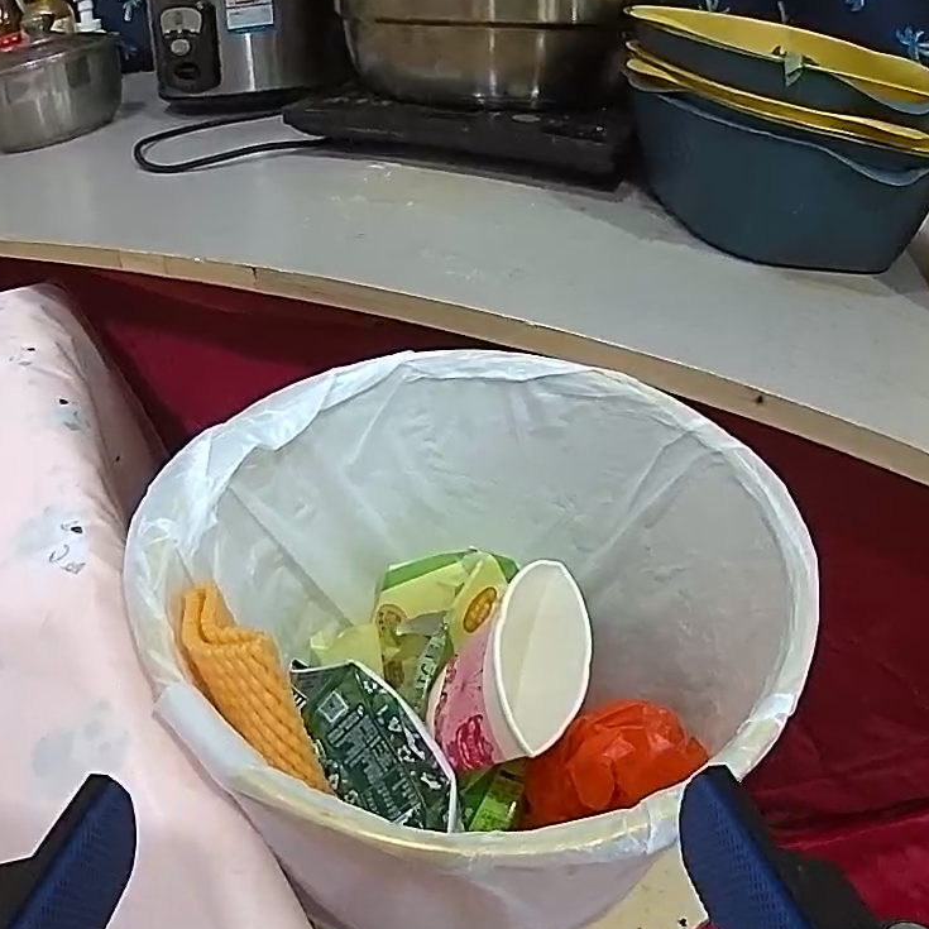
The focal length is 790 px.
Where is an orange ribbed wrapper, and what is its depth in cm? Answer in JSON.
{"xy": [242, 678], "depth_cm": 25.1}
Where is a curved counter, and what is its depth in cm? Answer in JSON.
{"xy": [469, 261], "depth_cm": 41.2}
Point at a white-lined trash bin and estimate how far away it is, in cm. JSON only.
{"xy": [532, 450], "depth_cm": 38.5}
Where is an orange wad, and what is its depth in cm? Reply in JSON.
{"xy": [608, 753], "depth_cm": 27.6}
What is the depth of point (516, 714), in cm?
30.0
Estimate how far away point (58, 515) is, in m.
0.313
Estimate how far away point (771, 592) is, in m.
0.280
